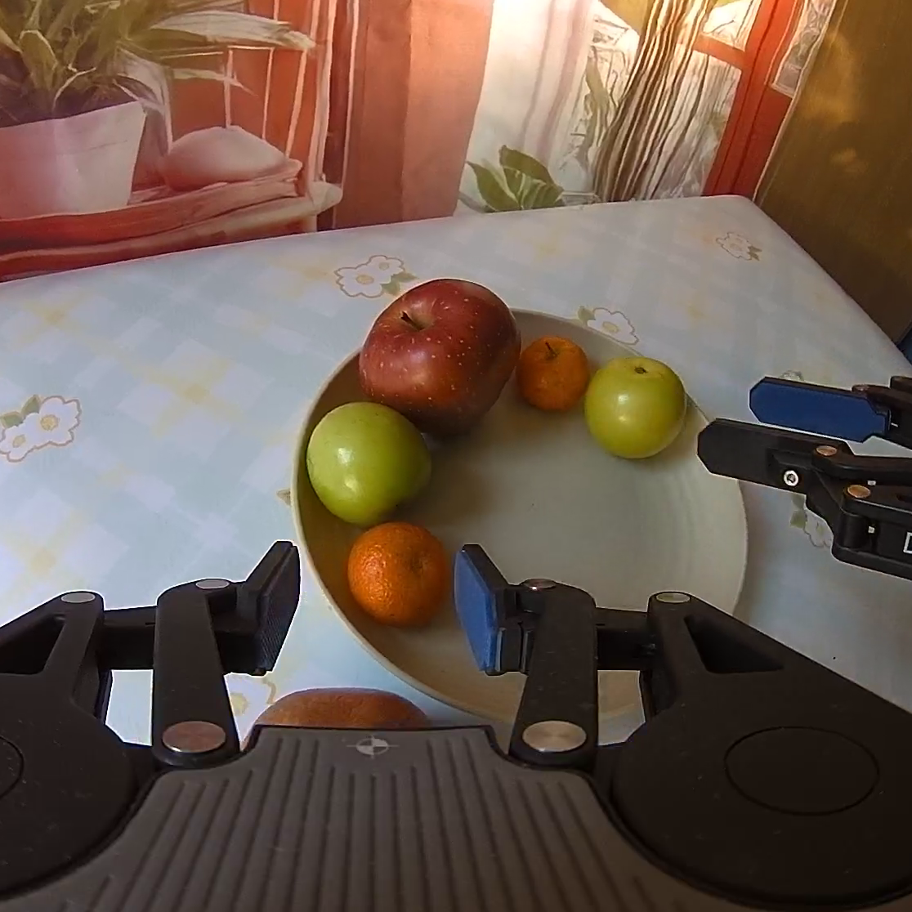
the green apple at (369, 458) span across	1.7 inches
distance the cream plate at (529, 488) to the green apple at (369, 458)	3.2 inches
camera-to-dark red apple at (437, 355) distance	9.1 inches
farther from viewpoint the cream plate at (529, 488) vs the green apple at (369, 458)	the cream plate
